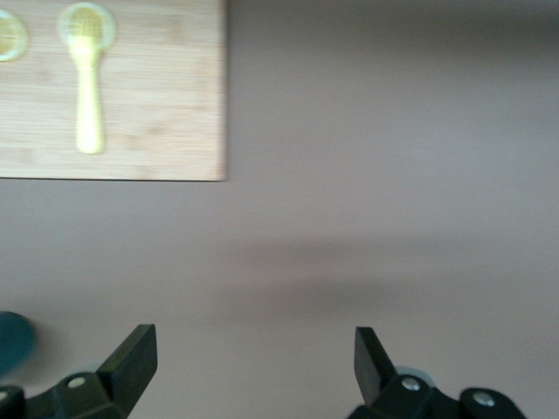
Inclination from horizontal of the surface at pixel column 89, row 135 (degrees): 2
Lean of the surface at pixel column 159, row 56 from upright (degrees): 89
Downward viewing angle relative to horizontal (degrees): 82
